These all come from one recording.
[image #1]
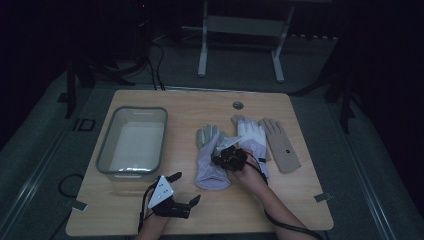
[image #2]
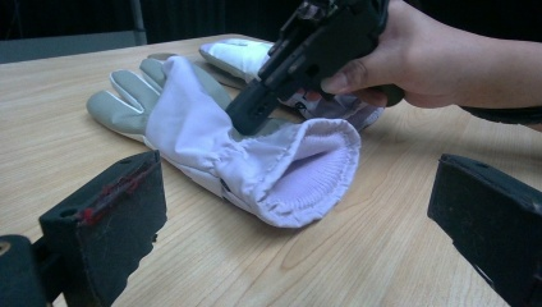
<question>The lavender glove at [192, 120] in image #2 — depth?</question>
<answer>Maybe 7.7 inches.</answer>
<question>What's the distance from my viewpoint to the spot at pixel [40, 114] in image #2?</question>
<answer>About 10.5 inches from the camera.</answer>
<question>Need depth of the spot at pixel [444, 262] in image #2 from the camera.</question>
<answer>Depth: 6.2 inches.</answer>
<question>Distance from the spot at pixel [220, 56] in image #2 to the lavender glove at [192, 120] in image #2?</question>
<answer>approx 7.0 inches</answer>
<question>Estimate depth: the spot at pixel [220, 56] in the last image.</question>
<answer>Close to 13.6 inches.</answer>
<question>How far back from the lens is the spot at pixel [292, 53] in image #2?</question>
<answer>8.3 inches, roughly.</answer>
